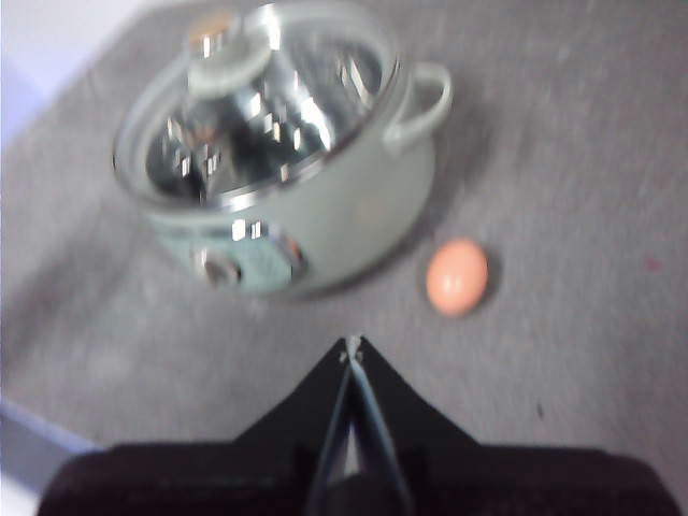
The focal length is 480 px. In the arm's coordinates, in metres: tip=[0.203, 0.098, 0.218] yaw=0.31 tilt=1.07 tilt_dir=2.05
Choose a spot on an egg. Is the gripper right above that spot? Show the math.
Egg: at (457, 269)
Where the gripper would land: (448, 512)
Gap right in the image ≈ 0.028 m
Gap up in the image ≈ 0.144 m
Image right, in the arm's axes = (cos(yaw), sin(yaw)) = (cos(0.31), sin(0.31)) = (0.952, 0.305)
Image up, in the arm's axes = (-sin(yaw), cos(yaw)) = (-0.305, 0.952)
Move = gap right × image right + gap up × image up = 0.028 × (0.952, 0.305) + 0.144 × (-0.305, 0.952) = (-0.017, 0.146) m
Target = tip + move = (0.203, 0.098) + (-0.017, 0.146) = (0.186, 0.244) m
Distance to move = √((-0.017)² + 0.146²) = 0.147 m
Lined up (within 0.02 m)? 0.147 ≥ 0.02, so no
